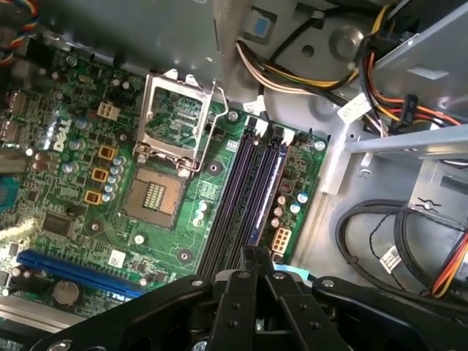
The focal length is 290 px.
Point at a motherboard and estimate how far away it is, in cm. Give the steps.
Pixel: (122, 205)
Opposite edges: (11, 164), (296, 239)
Apparent size = √((296 − 11)² + (239 − 164)²) = 295 px
Physical size ≈ 22.7 cm
Depth = focal length × physical size / apparent size = 290 × 22.7 / 295 = 22.3 cm
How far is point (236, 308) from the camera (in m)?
0.09
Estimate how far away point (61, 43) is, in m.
0.22
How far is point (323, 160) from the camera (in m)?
0.24
